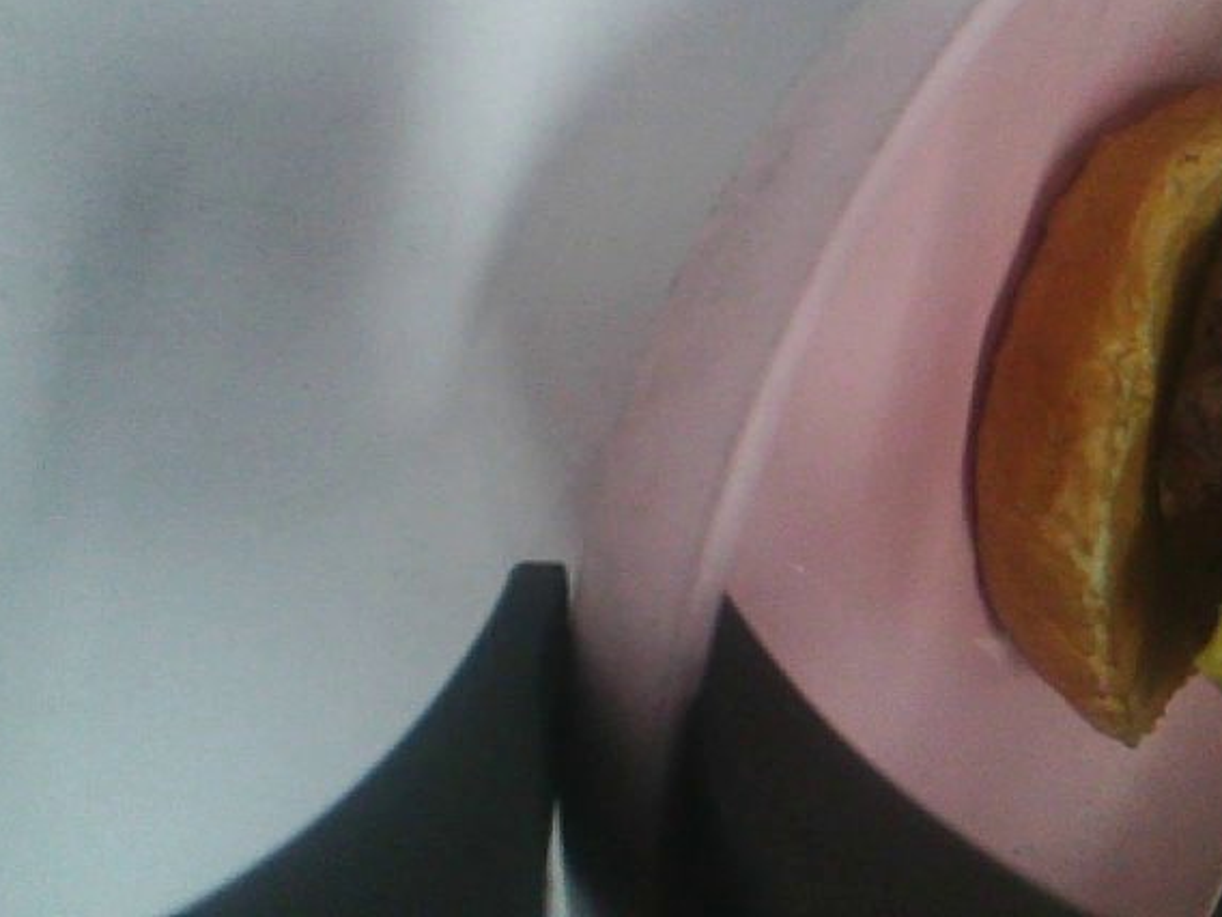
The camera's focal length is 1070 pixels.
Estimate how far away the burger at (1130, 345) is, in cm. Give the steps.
Real span ~ 8.7 cm
Endpoints: (1130, 121), (1130, 745)
Span in pixels = 745 - 121 = 624 px
Depth = focal length * real span / span in pixels = 1070 * 8.7 / 624 = 14.9 cm
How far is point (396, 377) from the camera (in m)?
0.167
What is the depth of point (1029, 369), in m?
0.152
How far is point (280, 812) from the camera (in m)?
0.167
